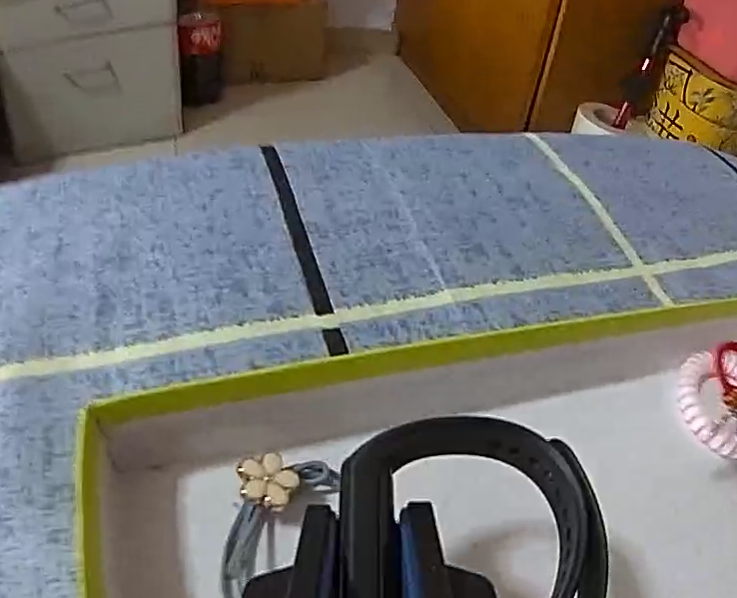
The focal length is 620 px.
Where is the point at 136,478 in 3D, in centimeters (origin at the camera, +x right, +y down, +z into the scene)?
(-6.9, 5.2, 16.7)

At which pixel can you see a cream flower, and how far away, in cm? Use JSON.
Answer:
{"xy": [265, 482], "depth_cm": 15.8}

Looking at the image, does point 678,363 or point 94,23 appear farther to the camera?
point 94,23

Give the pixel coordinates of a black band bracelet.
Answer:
(534, 477)

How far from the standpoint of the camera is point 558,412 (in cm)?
20.2

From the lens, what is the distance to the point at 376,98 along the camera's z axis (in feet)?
4.906

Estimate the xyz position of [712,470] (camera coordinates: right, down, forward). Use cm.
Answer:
(12.5, 5.9, 19.0)

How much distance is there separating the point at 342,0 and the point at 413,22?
231mm

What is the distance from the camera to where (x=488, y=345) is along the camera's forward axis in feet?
0.611

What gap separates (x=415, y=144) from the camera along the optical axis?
322mm

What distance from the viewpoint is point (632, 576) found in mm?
160

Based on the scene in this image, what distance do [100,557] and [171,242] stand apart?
14.8cm

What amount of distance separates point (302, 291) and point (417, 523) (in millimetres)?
143

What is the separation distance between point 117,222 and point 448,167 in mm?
163

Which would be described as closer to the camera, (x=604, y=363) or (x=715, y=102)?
(x=604, y=363)

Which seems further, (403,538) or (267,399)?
(267,399)

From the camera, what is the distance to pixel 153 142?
125.6 centimetres

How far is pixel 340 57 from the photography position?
5.467 ft

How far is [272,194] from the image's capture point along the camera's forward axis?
0.277m
